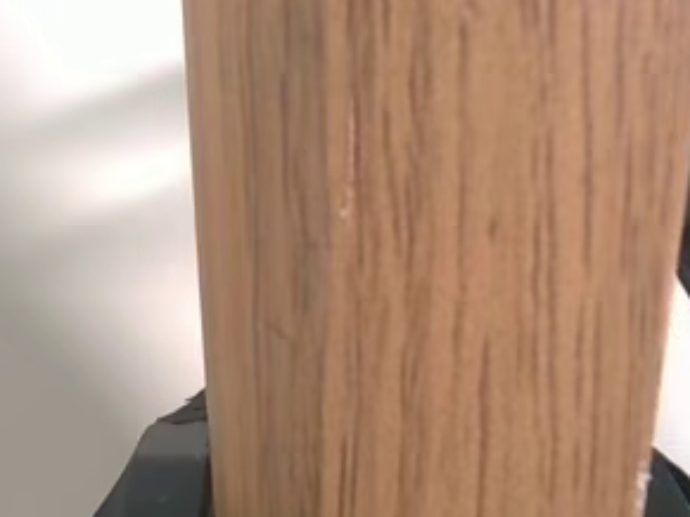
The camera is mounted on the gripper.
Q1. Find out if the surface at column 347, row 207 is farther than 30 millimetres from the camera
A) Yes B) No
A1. A

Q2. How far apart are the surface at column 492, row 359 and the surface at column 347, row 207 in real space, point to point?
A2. 13 millimetres.

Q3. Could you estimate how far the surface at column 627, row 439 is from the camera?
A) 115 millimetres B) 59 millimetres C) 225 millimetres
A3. B

